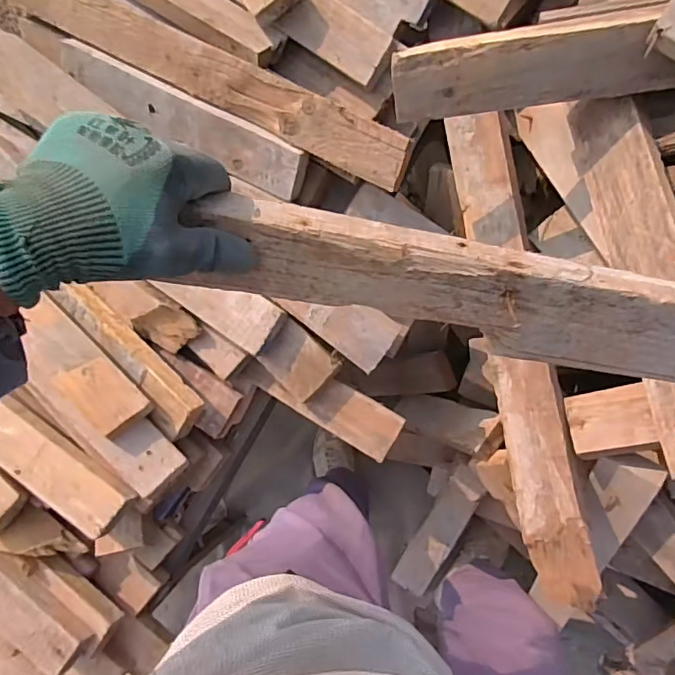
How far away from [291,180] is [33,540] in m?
0.698

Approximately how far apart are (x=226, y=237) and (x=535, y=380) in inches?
21.31

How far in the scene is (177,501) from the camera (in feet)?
3.022

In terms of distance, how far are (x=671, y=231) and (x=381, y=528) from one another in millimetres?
941

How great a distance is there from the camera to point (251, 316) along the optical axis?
2.717 ft

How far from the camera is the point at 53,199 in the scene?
0.302 m

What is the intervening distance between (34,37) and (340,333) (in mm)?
723

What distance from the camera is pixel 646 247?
0.609 metres

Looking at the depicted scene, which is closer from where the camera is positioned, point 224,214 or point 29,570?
point 224,214

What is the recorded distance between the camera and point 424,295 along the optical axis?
1.287 ft

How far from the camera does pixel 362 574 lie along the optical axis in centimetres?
66.5

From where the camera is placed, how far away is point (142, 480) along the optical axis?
31.53 inches

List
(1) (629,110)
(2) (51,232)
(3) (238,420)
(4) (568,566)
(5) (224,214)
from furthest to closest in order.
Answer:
(3) (238,420) → (4) (568,566) → (1) (629,110) → (5) (224,214) → (2) (51,232)

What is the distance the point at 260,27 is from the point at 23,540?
0.879 m

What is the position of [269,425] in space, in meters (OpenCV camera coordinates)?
(-0.164, 0.223, 1.330)

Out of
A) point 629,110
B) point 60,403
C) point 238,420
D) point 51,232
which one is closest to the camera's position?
point 51,232

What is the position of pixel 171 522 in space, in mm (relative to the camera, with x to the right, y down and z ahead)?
(-285, 325, 931)

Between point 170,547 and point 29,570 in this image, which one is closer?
point 29,570

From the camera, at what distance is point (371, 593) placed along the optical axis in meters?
0.623

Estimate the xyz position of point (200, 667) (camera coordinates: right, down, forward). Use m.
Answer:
(-0.105, 0.258, 0.411)

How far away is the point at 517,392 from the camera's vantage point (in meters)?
0.756

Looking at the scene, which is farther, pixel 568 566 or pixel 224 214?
pixel 568 566

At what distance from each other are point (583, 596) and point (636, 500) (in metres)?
0.155
